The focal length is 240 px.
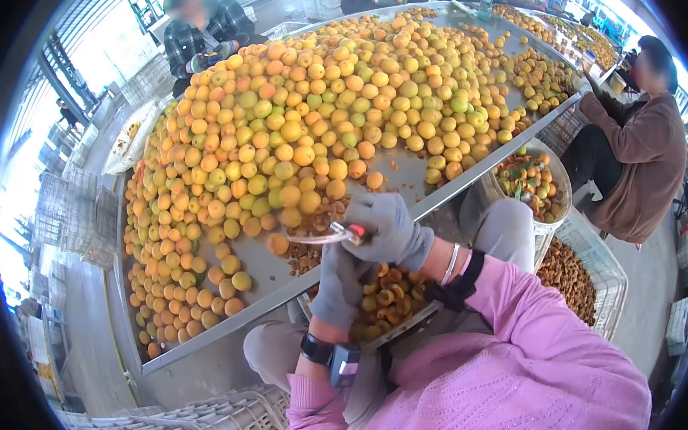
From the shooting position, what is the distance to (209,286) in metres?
0.494

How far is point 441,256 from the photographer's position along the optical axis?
0.967 ft

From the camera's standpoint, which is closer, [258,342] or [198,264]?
[258,342]

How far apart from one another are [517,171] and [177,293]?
3.162ft

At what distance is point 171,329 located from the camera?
402 millimetres

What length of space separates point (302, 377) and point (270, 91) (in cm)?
57.3

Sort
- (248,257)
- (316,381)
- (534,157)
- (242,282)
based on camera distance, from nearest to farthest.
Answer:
(316,381), (242,282), (248,257), (534,157)

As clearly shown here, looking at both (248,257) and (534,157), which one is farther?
(534,157)

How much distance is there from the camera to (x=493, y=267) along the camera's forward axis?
10.84 inches

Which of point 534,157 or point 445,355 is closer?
point 445,355

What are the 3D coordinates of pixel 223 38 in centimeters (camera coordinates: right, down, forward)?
(-61.0, -87.2, 81.2)

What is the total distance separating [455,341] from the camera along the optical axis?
353 millimetres

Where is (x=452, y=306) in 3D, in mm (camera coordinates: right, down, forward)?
(169, 143, 321)

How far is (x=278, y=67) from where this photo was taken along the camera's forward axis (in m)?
0.474

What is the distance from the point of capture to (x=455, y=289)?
295 millimetres

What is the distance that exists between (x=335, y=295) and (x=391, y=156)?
0.389 metres

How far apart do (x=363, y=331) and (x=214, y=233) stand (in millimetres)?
437

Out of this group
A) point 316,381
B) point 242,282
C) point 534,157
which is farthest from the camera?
point 534,157

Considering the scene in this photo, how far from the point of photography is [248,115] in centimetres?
53.2

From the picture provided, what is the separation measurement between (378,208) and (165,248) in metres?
0.526

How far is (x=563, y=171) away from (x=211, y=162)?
3.310 ft

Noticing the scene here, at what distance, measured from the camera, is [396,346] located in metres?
0.500

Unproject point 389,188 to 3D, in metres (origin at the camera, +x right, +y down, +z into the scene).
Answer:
(0.096, -0.057, 0.497)
